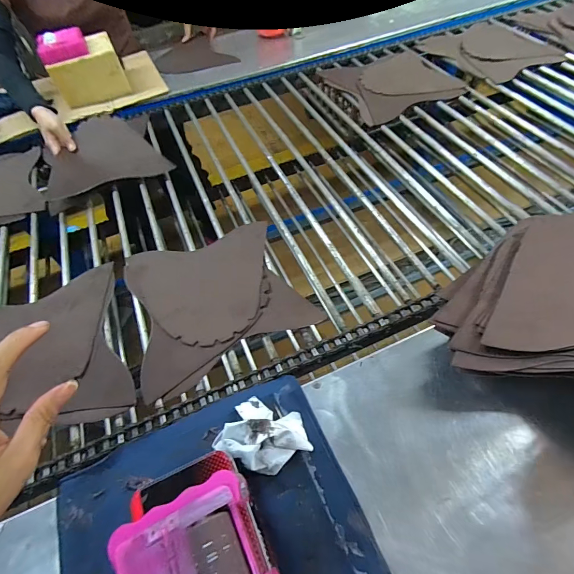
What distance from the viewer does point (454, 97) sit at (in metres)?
0.874

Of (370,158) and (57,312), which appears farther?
(370,158)

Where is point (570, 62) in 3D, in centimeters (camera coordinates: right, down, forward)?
(76.5, -60.6, 93.6)

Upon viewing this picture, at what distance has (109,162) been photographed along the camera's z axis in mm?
771

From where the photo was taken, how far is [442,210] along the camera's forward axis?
25.88 inches

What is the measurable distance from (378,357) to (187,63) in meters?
1.094

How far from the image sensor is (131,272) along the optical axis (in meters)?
0.610

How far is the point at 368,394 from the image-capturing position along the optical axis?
0.457 m

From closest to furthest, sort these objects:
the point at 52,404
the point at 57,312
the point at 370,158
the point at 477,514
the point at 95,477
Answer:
the point at 52,404, the point at 477,514, the point at 95,477, the point at 57,312, the point at 370,158

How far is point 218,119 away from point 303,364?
69.1 cm

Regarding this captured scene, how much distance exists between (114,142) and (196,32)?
625 mm

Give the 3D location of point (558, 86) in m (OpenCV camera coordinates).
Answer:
(0.685, -0.507, 0.876)

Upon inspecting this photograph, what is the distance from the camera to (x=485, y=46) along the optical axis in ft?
3.333

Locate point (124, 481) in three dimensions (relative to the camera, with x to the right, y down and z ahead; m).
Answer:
(-0.189, 0.226, 0.403)

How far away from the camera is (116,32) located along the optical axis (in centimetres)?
114.1

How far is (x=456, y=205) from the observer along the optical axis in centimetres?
66.1

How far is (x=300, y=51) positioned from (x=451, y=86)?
0.506m

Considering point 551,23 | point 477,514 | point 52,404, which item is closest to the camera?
point 52,404

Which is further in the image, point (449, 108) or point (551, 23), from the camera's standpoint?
point (551, 23)

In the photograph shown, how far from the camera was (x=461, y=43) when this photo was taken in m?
1.040

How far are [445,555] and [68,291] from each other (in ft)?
2.188

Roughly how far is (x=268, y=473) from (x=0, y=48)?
3.828 feet

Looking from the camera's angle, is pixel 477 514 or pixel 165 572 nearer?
pixel 165 572
